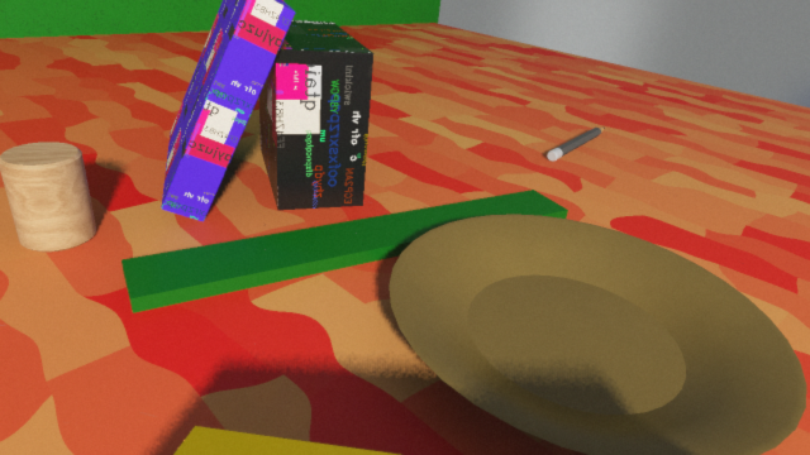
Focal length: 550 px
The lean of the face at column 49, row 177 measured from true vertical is 0 degrees.
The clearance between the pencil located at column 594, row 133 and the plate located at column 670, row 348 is 16 cm.
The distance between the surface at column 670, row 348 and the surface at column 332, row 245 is 17 cm.
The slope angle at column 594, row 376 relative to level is 0 degrees.
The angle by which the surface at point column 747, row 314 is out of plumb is 63 degrees.
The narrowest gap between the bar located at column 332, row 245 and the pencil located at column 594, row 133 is 9 cm.
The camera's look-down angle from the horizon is 28 degrees.
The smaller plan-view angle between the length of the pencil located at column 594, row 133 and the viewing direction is 35 degrees.
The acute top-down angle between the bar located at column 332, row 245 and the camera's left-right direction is 30 degrees.
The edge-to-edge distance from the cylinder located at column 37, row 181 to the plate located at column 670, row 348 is 16 cm.
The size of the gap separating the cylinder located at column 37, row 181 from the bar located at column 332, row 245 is 4 cm.
